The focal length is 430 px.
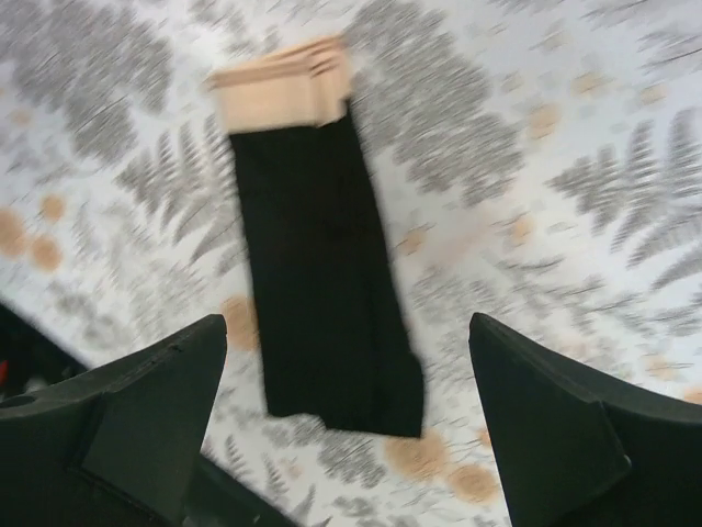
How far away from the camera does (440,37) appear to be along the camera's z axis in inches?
9.25

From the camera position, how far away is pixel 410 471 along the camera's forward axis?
0.959ft

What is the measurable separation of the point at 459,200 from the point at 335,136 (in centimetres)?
8.1

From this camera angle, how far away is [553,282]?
24.5cm

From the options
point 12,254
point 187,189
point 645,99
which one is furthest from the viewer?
point 12,254

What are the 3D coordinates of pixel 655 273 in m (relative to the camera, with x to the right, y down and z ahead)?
(0.165, 0.003, 0.231)

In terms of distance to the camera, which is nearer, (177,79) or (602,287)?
(602,287)

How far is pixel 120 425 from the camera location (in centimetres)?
8.1

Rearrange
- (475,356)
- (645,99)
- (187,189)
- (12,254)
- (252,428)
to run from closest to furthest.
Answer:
(475,356) → (645,99) → (187,189) → (252,428) → (12,254)

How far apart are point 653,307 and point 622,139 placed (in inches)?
3.66

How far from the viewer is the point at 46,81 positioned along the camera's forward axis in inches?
12.00

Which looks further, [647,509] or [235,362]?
[235,362]

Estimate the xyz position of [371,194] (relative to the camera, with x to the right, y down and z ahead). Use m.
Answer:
(0.012, -0.044, 0.260)

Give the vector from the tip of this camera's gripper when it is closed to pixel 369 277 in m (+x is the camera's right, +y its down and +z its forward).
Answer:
(0.012, -0.014, 0.112)

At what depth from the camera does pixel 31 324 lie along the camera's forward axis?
35.5 centimetres

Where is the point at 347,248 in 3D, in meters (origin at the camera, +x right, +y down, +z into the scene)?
(-0.003, -0.012, 0.262)

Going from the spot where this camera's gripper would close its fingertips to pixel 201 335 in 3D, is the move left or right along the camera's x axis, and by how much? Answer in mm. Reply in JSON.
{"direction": "left", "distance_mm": 42}

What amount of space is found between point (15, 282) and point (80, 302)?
0.065 metres

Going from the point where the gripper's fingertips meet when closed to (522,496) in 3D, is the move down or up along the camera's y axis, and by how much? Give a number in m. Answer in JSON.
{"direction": "down", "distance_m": 0.036}

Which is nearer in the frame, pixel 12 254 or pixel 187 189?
pixel 187 189

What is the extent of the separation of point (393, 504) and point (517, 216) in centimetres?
21.4

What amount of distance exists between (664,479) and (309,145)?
0.231 meters

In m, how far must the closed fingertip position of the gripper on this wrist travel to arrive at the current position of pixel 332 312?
0.127

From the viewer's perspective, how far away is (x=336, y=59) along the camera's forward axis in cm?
24.2

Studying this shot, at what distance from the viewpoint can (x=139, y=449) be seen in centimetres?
8.8

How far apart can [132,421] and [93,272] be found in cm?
28.8

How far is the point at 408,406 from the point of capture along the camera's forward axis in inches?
11.08
